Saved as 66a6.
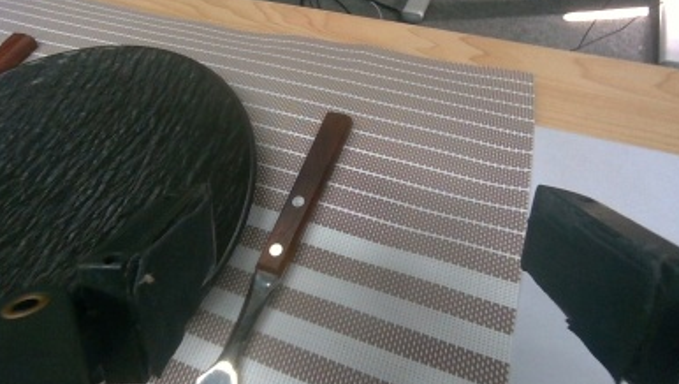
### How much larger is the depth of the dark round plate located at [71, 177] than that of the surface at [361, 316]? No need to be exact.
approximately 3 cm

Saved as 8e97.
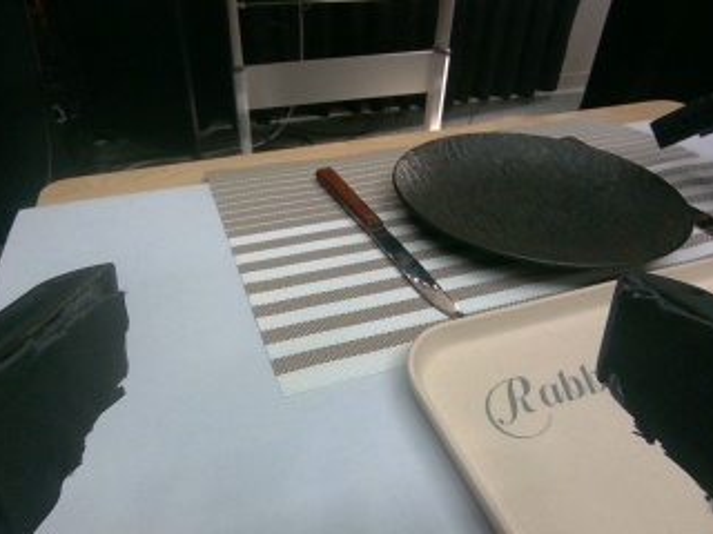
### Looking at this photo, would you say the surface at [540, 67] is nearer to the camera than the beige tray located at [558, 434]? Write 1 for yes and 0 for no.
0

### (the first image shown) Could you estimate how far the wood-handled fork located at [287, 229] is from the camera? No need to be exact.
approximately 18 cm

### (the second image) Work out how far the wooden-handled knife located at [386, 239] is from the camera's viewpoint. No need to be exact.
approximately 34 cm

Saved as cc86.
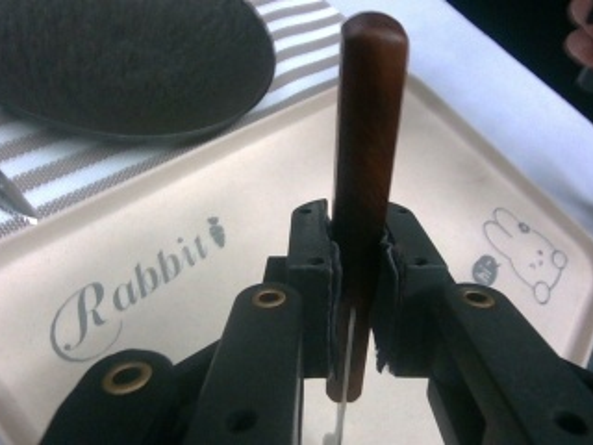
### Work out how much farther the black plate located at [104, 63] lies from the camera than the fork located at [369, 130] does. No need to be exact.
approximately 19 cm

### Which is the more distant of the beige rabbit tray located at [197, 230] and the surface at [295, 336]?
the beige rabbit tray located at [197, 230]

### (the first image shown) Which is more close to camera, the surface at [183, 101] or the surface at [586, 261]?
the surface at [586, 261]

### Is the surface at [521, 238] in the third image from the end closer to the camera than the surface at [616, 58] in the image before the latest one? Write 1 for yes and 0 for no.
1

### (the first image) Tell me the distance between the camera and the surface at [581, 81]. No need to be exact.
approximately 26 cm

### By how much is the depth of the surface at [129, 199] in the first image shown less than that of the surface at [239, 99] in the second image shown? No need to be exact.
145 cm

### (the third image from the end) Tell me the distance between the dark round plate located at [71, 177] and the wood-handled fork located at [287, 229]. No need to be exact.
approximately 12 cm

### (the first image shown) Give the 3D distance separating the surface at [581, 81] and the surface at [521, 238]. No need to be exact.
approximately 15 cm

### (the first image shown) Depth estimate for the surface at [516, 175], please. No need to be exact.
approximately 20 cm

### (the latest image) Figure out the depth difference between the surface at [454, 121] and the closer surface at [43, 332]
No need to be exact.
approximately 19 cm

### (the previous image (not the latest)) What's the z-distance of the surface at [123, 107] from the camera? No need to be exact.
approximately 172 cm

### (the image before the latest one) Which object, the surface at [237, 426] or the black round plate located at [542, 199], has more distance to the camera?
the black round plate located at [542, 199]

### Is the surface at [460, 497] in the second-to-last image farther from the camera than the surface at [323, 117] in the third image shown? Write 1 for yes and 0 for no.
0

